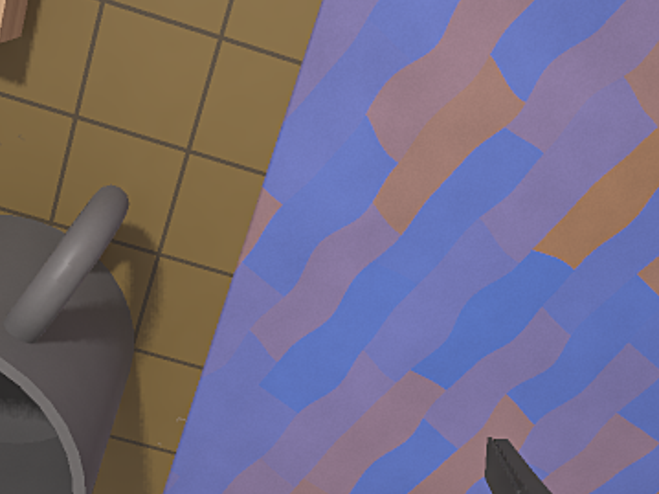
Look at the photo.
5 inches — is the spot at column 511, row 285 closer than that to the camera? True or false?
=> False
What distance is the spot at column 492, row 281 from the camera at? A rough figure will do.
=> Approximately 11 inches
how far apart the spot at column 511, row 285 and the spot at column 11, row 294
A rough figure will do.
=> Approximately 6 inches
